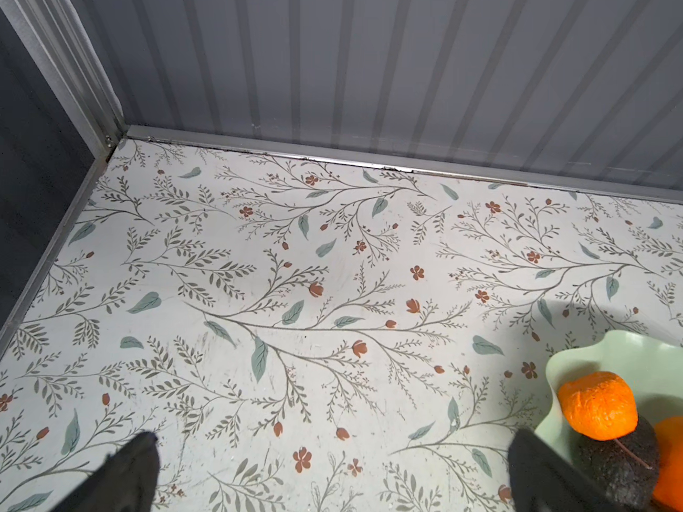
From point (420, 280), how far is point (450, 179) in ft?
0.52

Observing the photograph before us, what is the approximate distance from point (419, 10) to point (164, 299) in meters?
0.38

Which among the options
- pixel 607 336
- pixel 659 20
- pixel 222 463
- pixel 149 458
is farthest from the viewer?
pixel 659 20

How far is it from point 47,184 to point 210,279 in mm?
241

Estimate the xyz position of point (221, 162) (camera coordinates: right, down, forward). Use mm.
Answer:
(-157, -115, 455)

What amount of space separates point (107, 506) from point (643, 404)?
1.414 ft

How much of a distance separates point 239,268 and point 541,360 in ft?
1.07

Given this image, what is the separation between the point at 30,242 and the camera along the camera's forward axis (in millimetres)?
398

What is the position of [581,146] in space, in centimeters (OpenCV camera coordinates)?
(32.6, -14.0, 48.8)

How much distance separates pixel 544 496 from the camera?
0.268 feet

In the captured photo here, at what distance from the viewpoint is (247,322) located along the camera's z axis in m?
0.36

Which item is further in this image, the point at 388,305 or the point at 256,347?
the point at 388,305

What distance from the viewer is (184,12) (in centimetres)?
37.6

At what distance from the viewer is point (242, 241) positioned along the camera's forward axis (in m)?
0.40

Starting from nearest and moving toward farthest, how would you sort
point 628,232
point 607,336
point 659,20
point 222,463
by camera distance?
point 222,463 → point 607,336 → point 659,20 → point 628,232

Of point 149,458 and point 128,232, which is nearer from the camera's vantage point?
point 149,458

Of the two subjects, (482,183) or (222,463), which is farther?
(482,183)

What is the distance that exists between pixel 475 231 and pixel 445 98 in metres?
0.16

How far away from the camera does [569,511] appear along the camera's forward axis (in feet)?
0.24

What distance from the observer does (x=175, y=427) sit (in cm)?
30.7

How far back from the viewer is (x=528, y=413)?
342 millimetres

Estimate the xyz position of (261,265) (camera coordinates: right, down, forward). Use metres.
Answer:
(-0.089, 0.010, 0.390)

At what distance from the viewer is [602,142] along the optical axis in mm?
482
